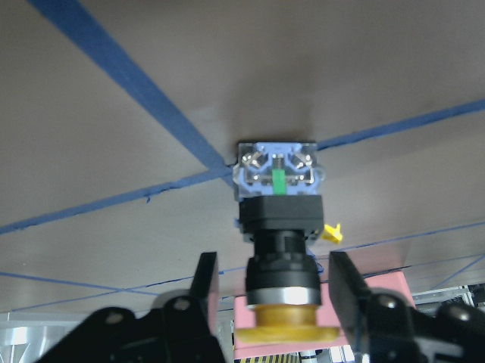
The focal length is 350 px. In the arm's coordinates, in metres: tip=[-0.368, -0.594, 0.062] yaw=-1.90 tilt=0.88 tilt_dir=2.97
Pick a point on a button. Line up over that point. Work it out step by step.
Button: at (279, 226)
Going straight down, the gripper lands at: (251, 161)
Gap right in the image ≈ 0.003 m
Gap up in the image ≈ 0.033 m (measured parallel to the ground, though from here the point appears below the landing spot)
Image right, in the arm's axes = (cos(yaw), sin(yaw)) = (cos(-1.90), sin(-1.90)) = (-0.323, -0.946)
Image up, in the arm's axes = (-sin(yaw), cos(yaw)) = (0.946, -0.323)
Move = gap right × image right + gap up × image up = 0.003 × (-0.323, -0.946) + 0.033 × (0.946, -0.323) = (0.030, -0.013) m
Goal = tip + move = (-0.368, -0.594) + (0.030, -0.013) = (-0.338, -0.607) m
Distance to move = √(0.030² + (-0.013)²) = 0.033 m
Lined up before moving (within 0.02 m)? 0.033 ≥ 0.02, so no
